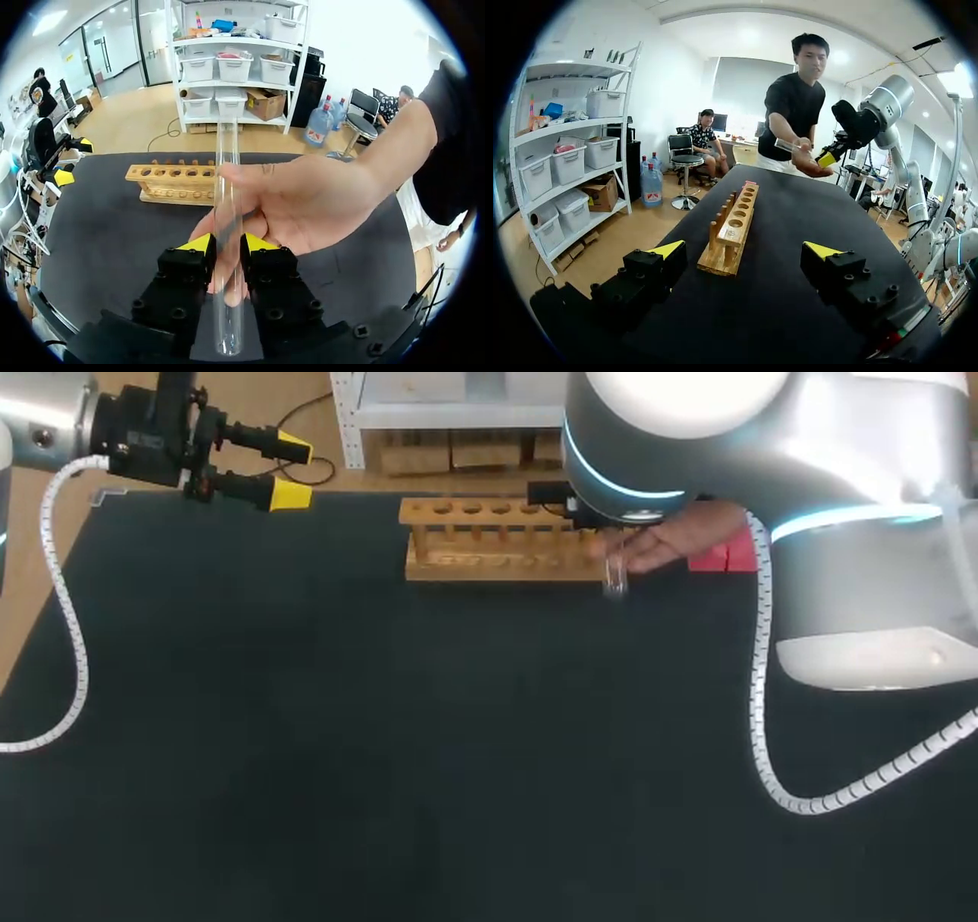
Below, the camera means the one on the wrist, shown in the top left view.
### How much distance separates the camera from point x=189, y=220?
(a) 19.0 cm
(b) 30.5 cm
(b) 30.5 cm

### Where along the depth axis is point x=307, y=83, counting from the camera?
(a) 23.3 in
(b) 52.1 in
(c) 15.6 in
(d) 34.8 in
(b) 52.1 in

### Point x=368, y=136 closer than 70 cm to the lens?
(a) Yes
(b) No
(b) No

